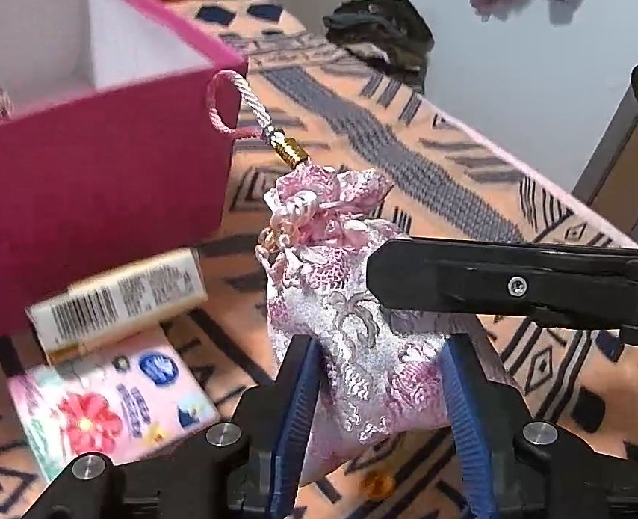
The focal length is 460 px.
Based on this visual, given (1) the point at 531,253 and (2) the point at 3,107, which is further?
(2) the point at 3,107

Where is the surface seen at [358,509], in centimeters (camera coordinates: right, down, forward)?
(1.3, 10.3, 16.9)

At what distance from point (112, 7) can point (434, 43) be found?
1490mm

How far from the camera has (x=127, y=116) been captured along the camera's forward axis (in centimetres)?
16.8

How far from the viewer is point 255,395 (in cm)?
9.6

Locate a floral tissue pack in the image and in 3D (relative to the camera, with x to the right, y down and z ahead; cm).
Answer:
[111,407], at (-7.8, 5.5, 15.3)

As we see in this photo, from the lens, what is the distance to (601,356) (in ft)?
0.831

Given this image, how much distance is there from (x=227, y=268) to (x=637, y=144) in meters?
1.371

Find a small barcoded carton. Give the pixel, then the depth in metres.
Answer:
(119, 302), 0.165 metres

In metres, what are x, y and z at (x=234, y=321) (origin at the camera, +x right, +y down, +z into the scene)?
(-0.042, 0.031, 0.226)

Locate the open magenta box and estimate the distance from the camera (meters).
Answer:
(7, 227), 0.153 meters

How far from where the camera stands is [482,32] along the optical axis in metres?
1.349

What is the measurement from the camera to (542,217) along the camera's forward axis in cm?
36.4

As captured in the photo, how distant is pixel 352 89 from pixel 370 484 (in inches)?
15.03

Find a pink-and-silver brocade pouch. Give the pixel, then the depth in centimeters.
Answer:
(358, 302), 12.8 centimeters

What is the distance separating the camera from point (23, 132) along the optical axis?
5.32 inches

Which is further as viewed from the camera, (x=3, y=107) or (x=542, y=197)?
(x=542, y=197)

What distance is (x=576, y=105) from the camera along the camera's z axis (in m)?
1.209

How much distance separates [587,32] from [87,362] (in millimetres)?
1469

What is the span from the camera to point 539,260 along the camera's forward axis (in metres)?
0.097

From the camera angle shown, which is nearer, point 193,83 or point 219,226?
point 193,83
